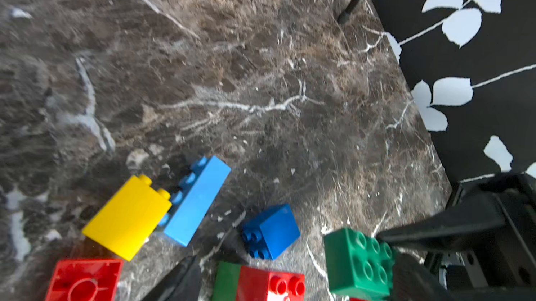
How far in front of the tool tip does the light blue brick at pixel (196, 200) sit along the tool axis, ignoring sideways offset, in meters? 0.08 m
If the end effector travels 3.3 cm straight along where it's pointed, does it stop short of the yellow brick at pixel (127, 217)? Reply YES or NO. YES
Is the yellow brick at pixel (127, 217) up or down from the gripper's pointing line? down
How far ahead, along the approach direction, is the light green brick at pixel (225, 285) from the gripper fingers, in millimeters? 56 mm
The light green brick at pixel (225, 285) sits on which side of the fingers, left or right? left
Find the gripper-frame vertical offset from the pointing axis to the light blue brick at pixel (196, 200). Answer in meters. down 0.04 m
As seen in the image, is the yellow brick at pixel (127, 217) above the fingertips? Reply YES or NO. YES
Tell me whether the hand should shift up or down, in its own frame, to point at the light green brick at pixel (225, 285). down
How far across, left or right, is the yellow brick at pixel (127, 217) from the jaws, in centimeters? left 11 cm
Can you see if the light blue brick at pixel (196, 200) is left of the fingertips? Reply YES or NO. YES
